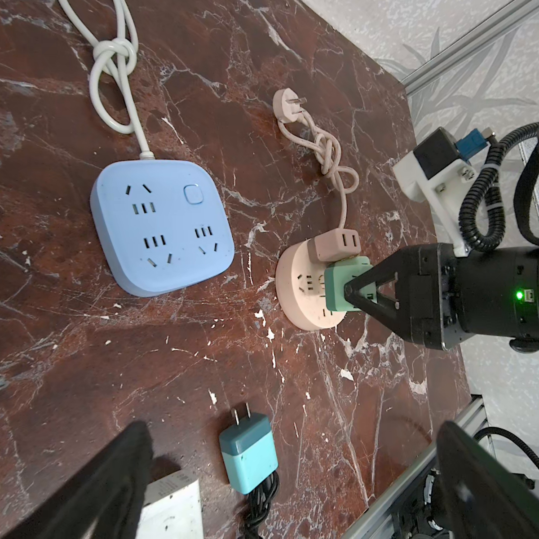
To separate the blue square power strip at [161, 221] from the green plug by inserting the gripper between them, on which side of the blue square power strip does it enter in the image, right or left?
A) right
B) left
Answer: A
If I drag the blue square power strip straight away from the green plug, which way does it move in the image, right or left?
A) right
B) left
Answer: B
